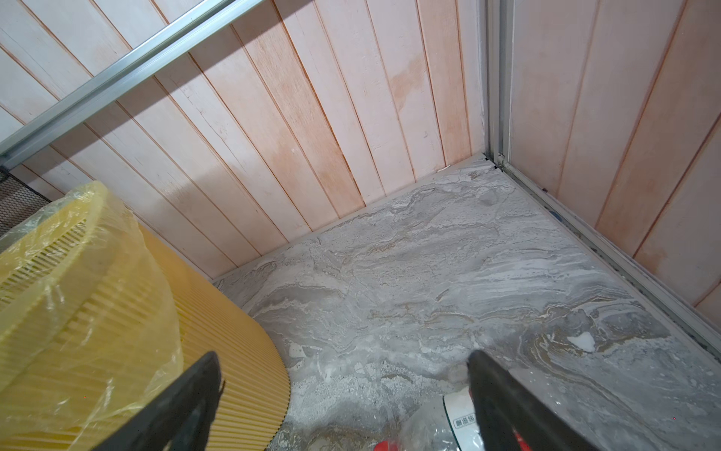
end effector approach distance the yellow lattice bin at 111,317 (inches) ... 2.5
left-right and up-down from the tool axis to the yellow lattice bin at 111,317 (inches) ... left 6.4, then down 1.7
